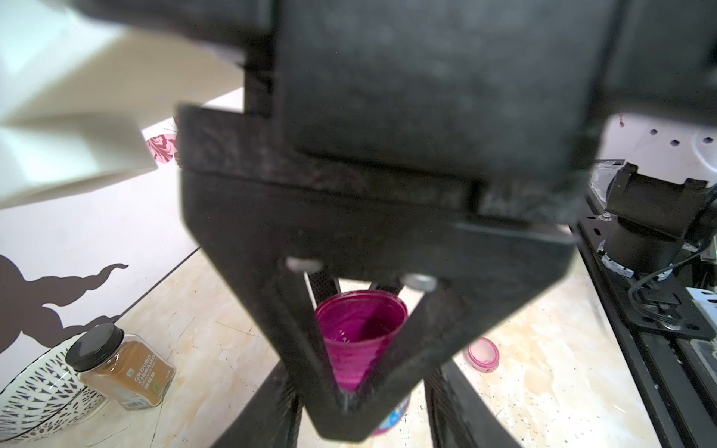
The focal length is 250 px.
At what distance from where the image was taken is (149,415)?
29.6 cm

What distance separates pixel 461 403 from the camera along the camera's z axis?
0.07 metres

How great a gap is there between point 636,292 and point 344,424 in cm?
41.8

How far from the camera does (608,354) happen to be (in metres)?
0.27

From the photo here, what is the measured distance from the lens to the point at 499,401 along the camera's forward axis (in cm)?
25.5

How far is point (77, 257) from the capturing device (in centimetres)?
41.2

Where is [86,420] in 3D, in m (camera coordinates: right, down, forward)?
(-0.333, 0.233, 0.303)

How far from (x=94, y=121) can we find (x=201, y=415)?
1.145ft

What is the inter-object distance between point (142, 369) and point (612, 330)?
546 millimetres

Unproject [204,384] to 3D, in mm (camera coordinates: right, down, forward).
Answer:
(-198, 201, 315)

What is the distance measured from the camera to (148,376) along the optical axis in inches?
11.49

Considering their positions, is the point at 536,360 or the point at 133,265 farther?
the point at 133,265

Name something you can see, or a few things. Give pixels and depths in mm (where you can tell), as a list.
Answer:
- white patterned bowl [35,399]
- glass cinnamon jar [124,369]
- magenta plastic paint jar [361,330]: 102 mm

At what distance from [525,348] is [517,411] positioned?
0.219 ft

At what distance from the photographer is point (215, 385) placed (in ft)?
1.02

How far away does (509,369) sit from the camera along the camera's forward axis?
27.6 centimetres

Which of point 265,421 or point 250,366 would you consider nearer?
point 265,421
